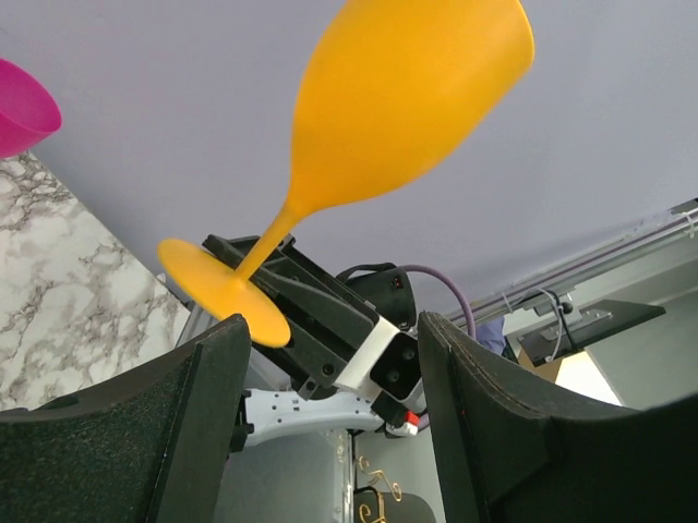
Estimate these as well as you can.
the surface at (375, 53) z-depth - 158 mm
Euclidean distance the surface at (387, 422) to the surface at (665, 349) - 3090 mm
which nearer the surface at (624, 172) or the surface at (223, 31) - The surface at (223, 31)
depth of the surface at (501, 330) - 1588 mm
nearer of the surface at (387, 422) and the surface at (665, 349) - The surface at (387, 422)
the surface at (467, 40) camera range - 155 mm
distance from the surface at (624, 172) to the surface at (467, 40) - 663 mm
